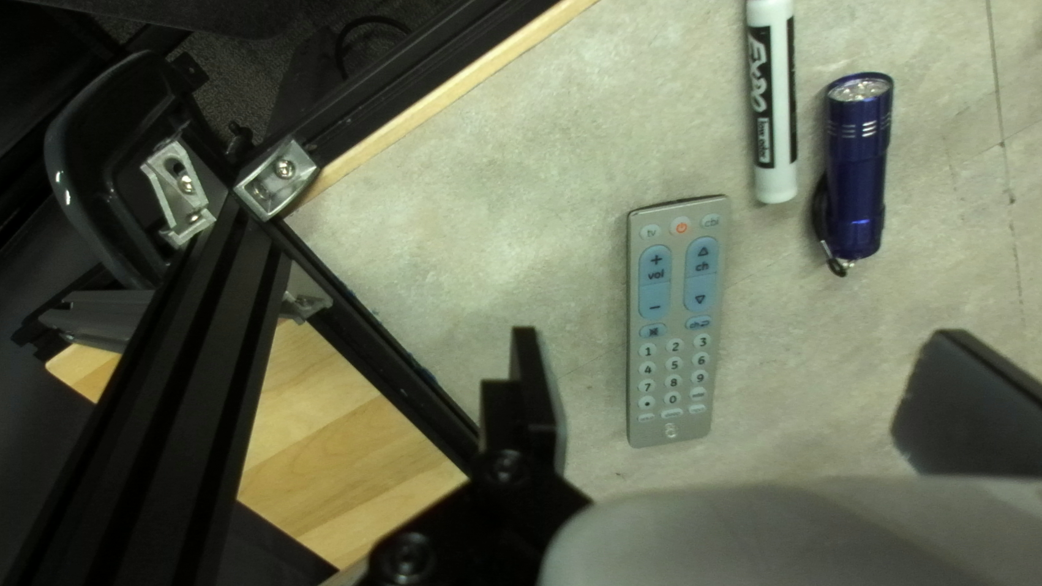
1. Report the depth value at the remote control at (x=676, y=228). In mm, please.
308
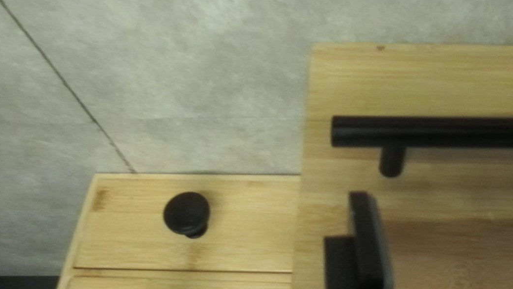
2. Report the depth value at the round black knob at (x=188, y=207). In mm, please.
353
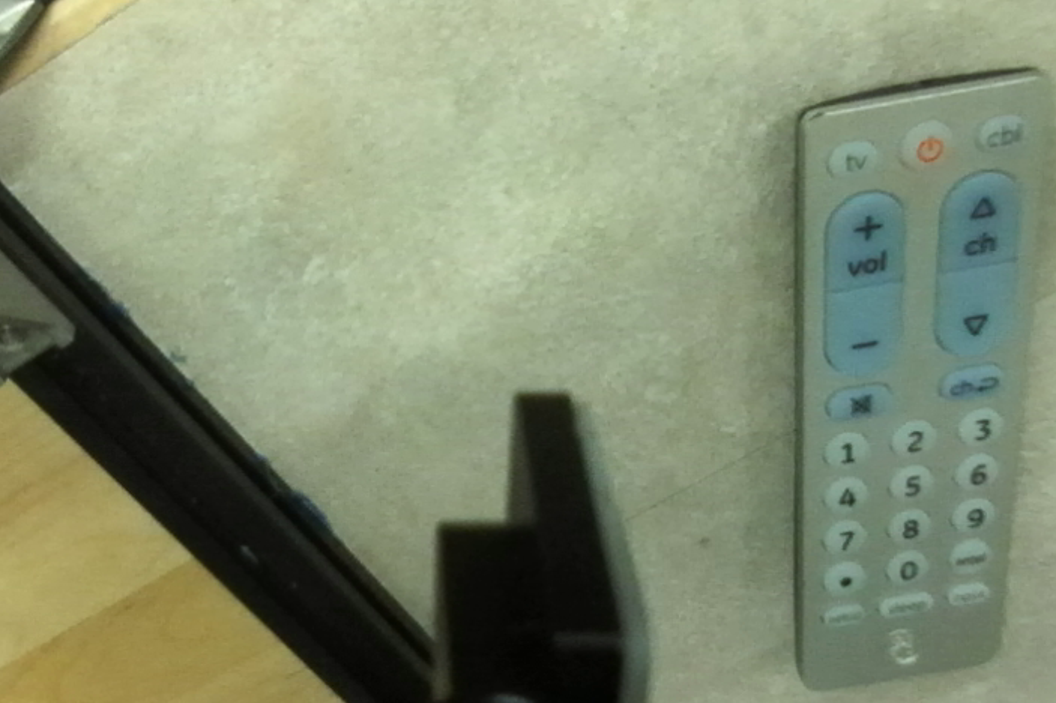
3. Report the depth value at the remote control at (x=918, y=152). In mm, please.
308
